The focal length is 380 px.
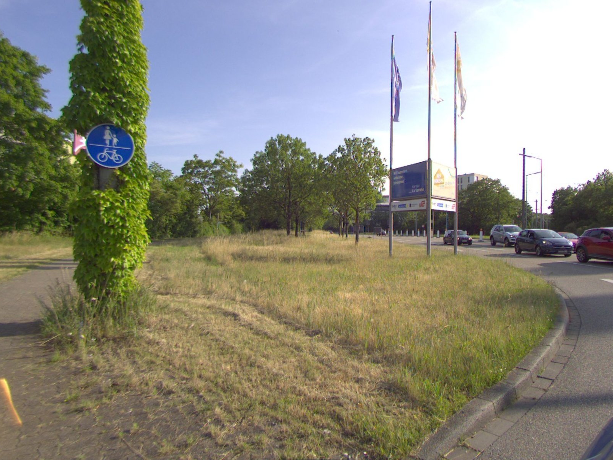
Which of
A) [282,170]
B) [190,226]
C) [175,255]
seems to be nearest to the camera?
[175,255]

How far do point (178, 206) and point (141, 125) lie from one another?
37622 millimetres

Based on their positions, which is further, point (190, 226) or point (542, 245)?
point (190, 226)

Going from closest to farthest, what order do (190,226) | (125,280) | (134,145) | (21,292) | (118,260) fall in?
(134,145) → (21,292) → (125,280) → (118,260) → (190,226)

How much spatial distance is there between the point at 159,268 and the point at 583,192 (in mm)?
77407

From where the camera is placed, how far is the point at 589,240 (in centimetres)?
1609

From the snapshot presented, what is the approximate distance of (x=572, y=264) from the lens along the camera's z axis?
1475 cm

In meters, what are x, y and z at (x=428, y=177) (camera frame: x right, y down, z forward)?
(5.36, -2.23, 16.43)

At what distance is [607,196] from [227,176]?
5721 cm

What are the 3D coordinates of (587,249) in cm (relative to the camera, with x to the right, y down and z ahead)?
(1246, 83, 1637)

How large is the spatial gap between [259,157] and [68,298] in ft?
113

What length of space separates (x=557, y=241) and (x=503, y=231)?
12249 millimetres

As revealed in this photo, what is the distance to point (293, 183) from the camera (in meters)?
35.6

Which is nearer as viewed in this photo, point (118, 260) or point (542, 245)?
point (118, 260)

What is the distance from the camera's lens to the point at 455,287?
321 inches

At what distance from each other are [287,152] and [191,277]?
109 ft

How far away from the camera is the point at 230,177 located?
2285 inches

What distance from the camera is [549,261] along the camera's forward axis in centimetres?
1636

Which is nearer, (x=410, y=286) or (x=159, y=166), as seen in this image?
(x=410, y=286)

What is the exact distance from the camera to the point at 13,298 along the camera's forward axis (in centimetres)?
739

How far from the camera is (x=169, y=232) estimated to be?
42.5m

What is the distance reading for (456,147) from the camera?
739 inches

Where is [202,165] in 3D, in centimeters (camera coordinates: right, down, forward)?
(-1514, -911, 5605)
